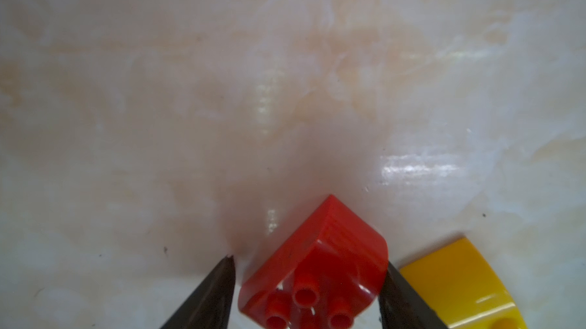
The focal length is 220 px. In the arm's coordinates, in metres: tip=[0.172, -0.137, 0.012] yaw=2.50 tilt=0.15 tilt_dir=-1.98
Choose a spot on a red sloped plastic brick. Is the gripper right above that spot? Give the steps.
Red sloped plastic brick: pixel (306, 295)
Spot straight below the gripper: (302, 269)
Gap right in the image ≈ 0.002 m
Gap up in the image ≈ 0.007 m (as if seen from straight overhead; perspective puts the point's pixel below the landing spot)
Image right, in the arm's axes = (cos(yaw), sin(yaw)) = (cos(2.50), sin(2.50)) = (-0.801, 0.598)
Image up, in the arm's axes = (-sin(yaw), cos(yaw)) = (-0.598, -0.801)
Move = gap right × image right + gap up × image up = 0.002 × (-0.801, 0.598) + 0.007 × (-0.598, -0.801) = (-0.006, -0.004) m
Target = tip + move = (0.172, -0.137) + (-0.006, -0.004) = (0.166, -0.141) m
Distance to move = √((-0.006)² + (-0.004)²) = 0.007 m
Lined up (within 0.02 m)? 0.007 < 0.02, so yes
